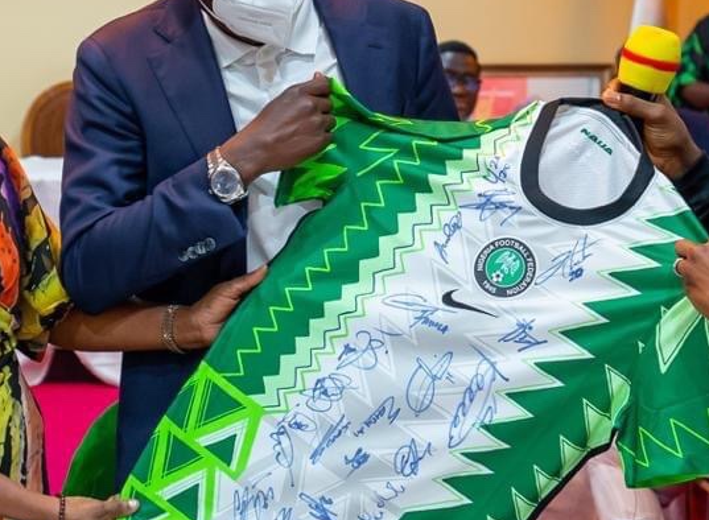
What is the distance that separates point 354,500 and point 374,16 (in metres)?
0.72

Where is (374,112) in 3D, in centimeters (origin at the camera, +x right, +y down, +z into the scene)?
(3, -22, 231)

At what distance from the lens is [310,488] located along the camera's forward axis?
2231 mm

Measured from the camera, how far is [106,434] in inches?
100

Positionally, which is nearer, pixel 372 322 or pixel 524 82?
pixel 372 322

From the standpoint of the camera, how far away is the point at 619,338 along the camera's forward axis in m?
2.19

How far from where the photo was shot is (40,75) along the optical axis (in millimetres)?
7613

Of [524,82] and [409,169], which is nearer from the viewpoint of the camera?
[409,169]

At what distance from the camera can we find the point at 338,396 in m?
2.23

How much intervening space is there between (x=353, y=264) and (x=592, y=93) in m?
5.50

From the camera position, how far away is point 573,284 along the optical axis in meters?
2.22

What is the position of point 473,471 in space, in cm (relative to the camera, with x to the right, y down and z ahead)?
(17, 30, 223)

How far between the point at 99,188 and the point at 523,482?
74 centimetres

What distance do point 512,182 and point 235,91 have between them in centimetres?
44

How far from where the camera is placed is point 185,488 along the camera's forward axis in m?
2.20

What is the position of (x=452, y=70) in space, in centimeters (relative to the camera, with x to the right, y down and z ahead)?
(36, -69, 576)

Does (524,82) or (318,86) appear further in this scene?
(524,82)

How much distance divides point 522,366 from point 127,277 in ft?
1.86

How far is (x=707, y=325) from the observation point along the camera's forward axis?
7.08 feet

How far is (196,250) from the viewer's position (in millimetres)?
2159

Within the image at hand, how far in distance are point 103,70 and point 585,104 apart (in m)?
0.70
